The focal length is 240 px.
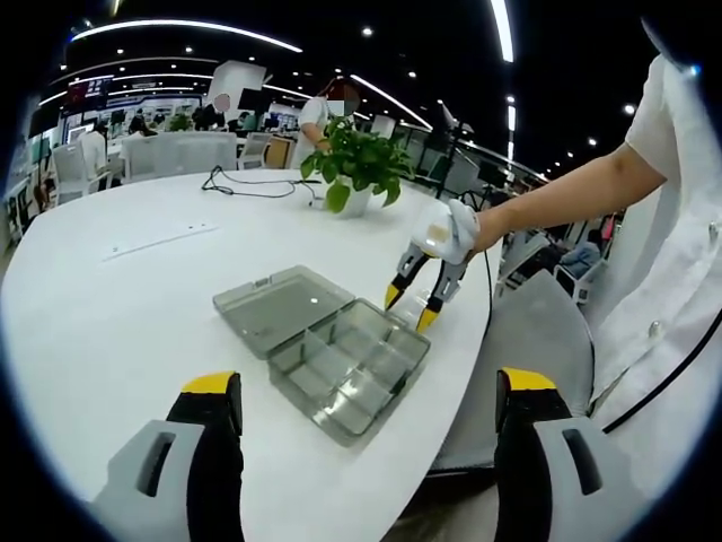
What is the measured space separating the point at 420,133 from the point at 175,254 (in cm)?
575.7

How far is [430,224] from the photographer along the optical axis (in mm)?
274

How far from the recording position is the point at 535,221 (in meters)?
0.301

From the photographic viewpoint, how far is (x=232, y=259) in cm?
38.4

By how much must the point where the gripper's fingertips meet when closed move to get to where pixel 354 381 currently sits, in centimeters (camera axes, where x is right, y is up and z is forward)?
(-1.7, -7.1, 14.1)

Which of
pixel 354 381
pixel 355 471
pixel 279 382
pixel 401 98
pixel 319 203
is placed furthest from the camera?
pixel 401 98

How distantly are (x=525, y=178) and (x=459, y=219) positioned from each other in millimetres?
5713

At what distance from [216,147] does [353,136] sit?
0.781 meters

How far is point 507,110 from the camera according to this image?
3.130 m

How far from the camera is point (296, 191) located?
86.4 centimetres

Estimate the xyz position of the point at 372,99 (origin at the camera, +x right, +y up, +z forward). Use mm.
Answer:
(158, 3973, 4537)

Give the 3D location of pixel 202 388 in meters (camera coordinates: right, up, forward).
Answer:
(-0.064, -0.046, 0.068)

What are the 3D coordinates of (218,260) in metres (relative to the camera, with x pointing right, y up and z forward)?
(-0.265, 0.017, 0.369)

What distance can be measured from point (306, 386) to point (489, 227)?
318 mm

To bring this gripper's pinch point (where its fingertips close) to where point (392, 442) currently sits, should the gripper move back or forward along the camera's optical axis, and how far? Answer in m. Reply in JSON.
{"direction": "forward", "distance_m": 0.083}

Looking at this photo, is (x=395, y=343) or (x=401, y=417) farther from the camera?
(x=395, y=343)

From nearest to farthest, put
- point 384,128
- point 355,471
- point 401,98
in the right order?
1. point 355,471
2. point 401,98
3. point 384,128

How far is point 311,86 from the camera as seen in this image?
13.488 feet

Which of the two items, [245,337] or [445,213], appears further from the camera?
[445,213]

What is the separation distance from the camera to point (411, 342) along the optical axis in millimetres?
290

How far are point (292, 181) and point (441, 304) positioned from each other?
0.915 metres

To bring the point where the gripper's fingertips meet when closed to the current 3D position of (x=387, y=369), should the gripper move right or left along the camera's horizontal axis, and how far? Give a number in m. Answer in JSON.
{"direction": "right", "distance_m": 0.024}

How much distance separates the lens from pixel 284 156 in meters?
4.226

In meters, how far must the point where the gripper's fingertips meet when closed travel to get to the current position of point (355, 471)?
0.137

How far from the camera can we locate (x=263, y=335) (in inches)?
9.40

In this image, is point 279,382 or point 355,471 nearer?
point 355,471

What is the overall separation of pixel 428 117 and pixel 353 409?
5923mm
